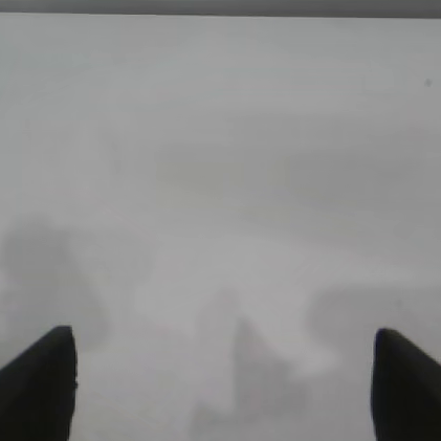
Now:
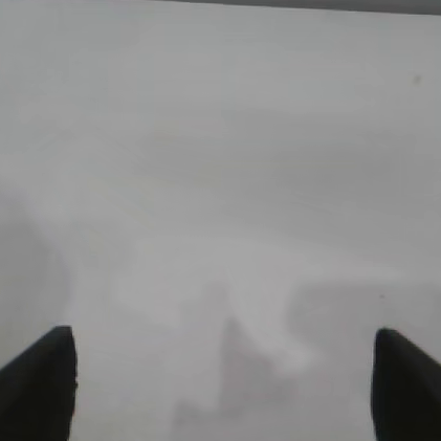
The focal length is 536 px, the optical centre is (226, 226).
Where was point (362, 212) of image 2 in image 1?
[372, 216]
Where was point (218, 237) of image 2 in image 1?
[230, 245]
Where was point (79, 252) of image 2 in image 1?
[96, 264]
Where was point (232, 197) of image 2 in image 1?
[243, 205]
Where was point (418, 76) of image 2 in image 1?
[425, 80]
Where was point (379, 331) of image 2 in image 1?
on the gripper
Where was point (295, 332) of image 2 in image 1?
[309, 337]
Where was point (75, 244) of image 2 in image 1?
[93, 256]
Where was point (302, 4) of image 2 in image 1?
[308, 13]
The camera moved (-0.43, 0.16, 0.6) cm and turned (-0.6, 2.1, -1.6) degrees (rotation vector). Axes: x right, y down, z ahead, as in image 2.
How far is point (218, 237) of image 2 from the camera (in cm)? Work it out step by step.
Same point in image 1: (230, 245)
Lens distortion: small
Without the rotation = (230, 245) rotated by (0.6, -2.1, 1.6) degrees = (210, 239)
Parallax in x = 210 - 218 = -8 px, too small to triangulate
Depth by eye ≈ 31.2 cm
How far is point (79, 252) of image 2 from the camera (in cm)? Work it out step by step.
Same point in image 1: (96, 264)
Lens distortion: small
Without the rotation = (96, 264) rotated by (0.6, -2.1, 1.6) degrees = (74, 255)
Parallax in x = 74 - 79 = -5 px, too small to triangulate
Depth by eye ≈ 33.5 cm
